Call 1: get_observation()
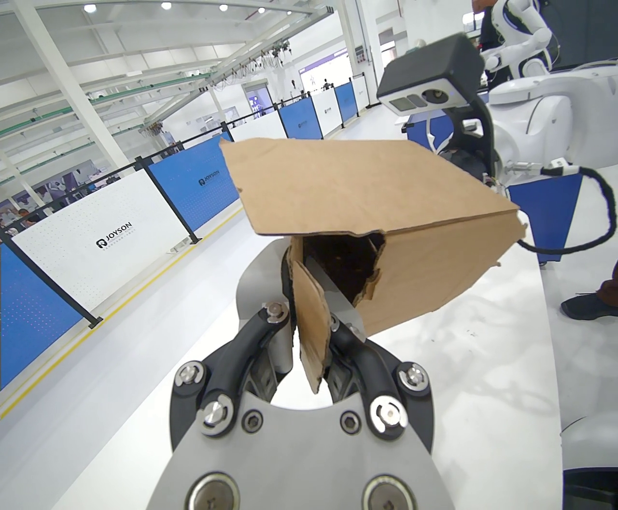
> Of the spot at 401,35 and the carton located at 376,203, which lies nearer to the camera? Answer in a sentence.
Looking at the spot at 401,35 and the carton located at 376,203, the camera sits closer to the carton located at 376,203.
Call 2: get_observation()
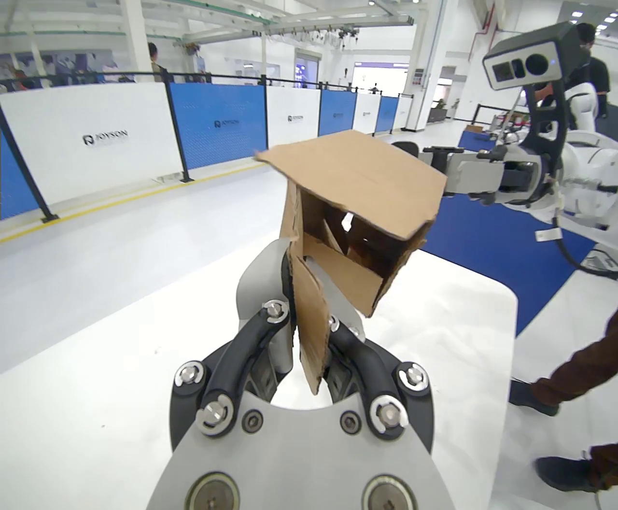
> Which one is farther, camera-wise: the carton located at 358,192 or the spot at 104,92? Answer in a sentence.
Comparing the spot at 104,92 and the carton located at 358,192, the more distant object is the spot at 104,92.
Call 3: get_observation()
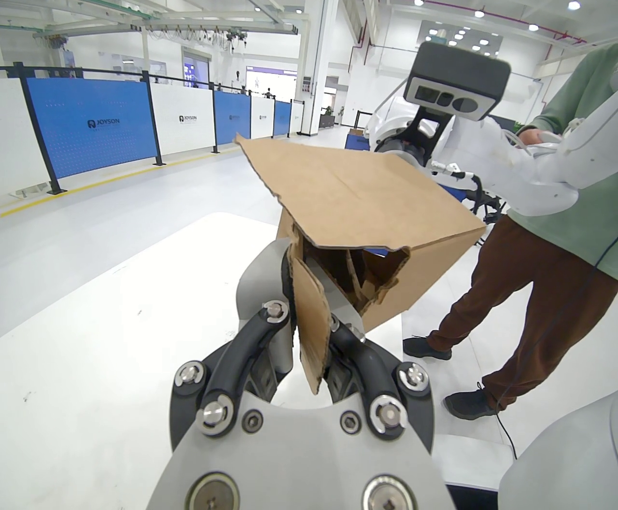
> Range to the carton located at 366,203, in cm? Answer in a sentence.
The estimated depth of the carton located at 366,203 from the camera is 10 cm.
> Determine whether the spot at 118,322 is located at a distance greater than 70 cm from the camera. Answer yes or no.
no
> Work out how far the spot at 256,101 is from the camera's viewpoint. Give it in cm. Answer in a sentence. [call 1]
The image puts the spot at 256,101 at a depth of 583 cm.
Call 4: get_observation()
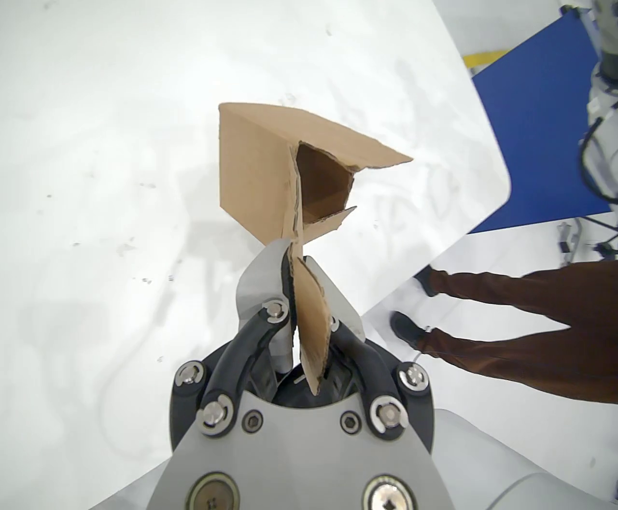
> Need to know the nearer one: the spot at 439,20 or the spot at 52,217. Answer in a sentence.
In the depth comparison of the spot at 439,20 and the spot at 52,217, the closer one is the spot at 52,217.
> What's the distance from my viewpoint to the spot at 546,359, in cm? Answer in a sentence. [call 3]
The distance from the camera to the spot at 546,359 is 72 cm.
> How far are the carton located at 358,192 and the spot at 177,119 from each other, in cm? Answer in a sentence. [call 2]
As the crow flies, the carton located at 358,192 to the spot at 177,119 is 306 cm.
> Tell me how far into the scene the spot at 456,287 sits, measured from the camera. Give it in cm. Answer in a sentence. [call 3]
From where the picture was taken, the spot at 456,287 is about 175 cm away.
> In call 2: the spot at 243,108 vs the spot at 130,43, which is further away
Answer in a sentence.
Of the spot at 243,108 and the spot at 130,43, the camera is farther from the spot at 243,108.
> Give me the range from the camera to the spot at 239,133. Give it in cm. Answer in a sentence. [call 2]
The spot at 239,133 has a depth from the camera of 302 cm.
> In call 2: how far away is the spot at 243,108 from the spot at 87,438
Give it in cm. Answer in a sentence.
distance from the spot at 87,438 to the spot at 243,108 is roughly 346 cm
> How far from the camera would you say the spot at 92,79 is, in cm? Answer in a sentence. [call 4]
The spot at 92,79 appears at a camera distance of 20 cm.
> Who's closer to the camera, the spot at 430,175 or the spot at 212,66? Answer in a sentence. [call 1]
In the comparison between the spot at 430,175 and the spot at 212,66, the closer to the camera is the spot at 430,175.
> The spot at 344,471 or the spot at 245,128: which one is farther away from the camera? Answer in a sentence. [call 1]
In terms of distance to the camera, between the spot at 344,471 and the spot at 245,128 the larger belongs to the spot at 245,128.
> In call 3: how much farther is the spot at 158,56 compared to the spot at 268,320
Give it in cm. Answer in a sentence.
Along the optical axis, the spot at 158,56 is offset behind the spot at 268,320 by 451 cm.
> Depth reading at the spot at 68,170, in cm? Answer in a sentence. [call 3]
The spot at 68,170 has a depth from the camera of 215 cm.
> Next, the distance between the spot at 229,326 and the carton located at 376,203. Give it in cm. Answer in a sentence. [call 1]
The spot at 229,326 and the carton located at 376,203 are 50 cm apart.
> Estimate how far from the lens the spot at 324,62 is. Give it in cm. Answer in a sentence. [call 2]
The camera sees the spot at 324,62 at a depth of 542 cm.
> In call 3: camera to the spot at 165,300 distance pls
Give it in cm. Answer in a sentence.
Looking through the camera, the spot at 165,300 is about 42 cm away.
